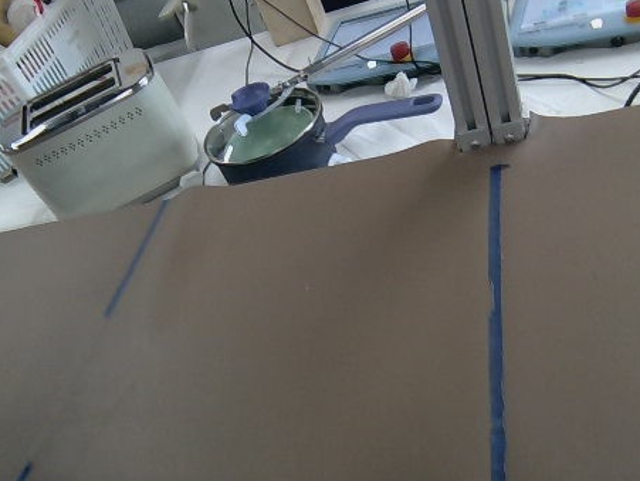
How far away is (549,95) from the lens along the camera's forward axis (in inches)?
33.77

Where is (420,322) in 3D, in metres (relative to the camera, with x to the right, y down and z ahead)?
(0.081, 0.066, 0.524)

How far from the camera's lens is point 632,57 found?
853 millimetres

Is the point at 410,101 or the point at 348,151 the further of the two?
the point at 348,151

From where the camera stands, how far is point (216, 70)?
131.3 cm

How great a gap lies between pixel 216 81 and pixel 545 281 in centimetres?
91.2

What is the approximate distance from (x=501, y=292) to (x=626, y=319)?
9.3 cm

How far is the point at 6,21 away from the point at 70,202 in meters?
0.465

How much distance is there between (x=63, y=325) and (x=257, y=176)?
0.300 m

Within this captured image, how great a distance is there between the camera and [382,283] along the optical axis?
57.2 cm

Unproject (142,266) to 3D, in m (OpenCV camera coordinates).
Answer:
(-0.197, 0.029, 0.727)

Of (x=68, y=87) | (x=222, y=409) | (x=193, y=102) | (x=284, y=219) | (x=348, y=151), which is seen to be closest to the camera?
(x=222, y=409)

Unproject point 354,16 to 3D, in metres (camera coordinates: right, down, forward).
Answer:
(0.063, -0.413, 1.237)

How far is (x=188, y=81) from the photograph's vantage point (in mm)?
1324

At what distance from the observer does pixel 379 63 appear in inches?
40.12

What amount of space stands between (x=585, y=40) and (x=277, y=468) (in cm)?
71.5

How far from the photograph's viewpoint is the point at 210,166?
38.47 inches

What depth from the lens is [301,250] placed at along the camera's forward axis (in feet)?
2.120

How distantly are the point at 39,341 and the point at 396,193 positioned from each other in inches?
16.07

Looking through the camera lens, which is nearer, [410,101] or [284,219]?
[284,219]

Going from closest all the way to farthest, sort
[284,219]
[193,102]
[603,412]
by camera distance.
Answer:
[603,412] < [284,219] < [193,102]

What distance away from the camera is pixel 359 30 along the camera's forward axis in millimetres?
1178

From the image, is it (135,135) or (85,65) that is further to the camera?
(85,65)
